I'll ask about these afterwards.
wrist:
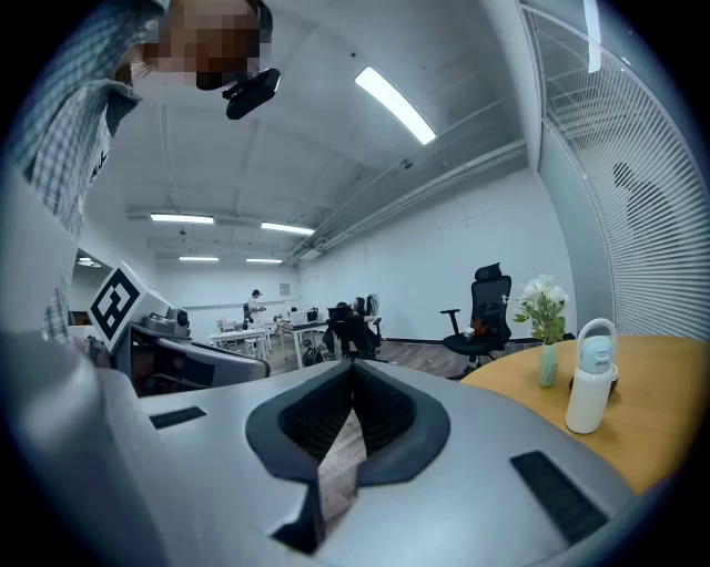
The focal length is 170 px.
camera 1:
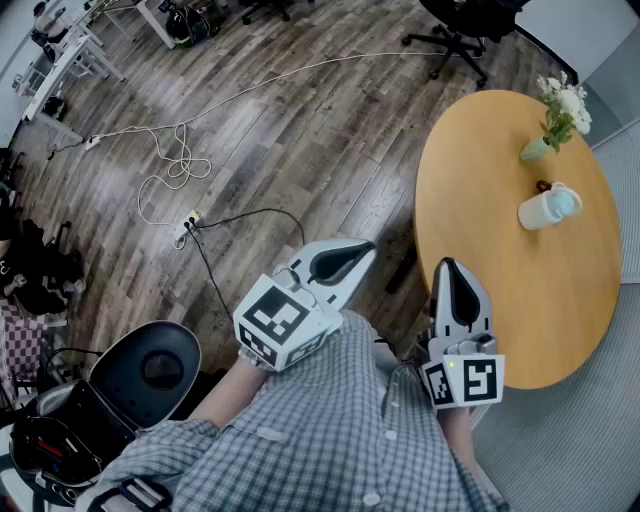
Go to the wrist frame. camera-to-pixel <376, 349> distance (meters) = 2.4
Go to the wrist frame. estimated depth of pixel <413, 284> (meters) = 3.2
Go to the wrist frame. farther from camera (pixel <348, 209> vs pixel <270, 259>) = pixel <270, 259>
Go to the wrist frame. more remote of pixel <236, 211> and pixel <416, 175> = pixel <236, 211>
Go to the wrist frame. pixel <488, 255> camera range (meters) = 2.2
